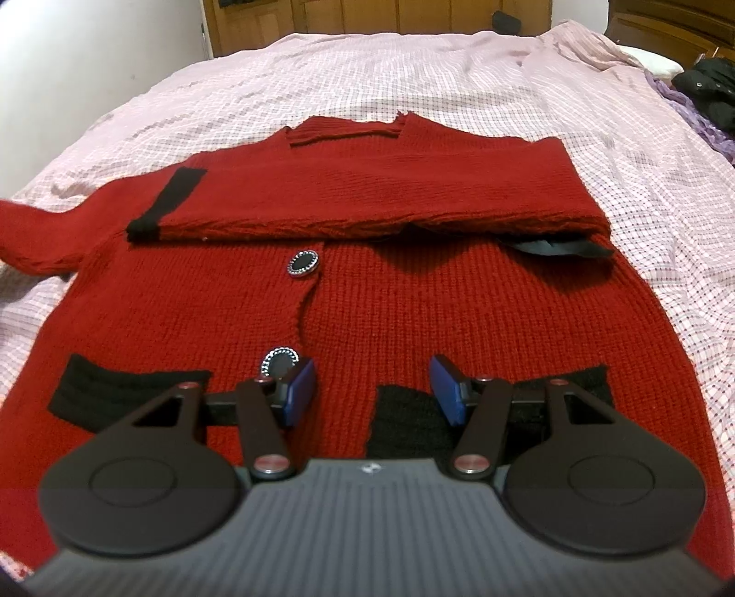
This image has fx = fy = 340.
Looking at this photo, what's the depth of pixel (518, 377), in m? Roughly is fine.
0.15 meters or so.
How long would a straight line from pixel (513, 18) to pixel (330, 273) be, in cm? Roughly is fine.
They're about 277 centimeters apart.
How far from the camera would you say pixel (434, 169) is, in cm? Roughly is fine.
Roughly 28 centimeters.
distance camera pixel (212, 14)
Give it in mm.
2393 millimeters, roughly.
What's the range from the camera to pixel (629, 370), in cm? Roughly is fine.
Looks like 14 centimeters.
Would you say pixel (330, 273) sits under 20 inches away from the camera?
Yes.
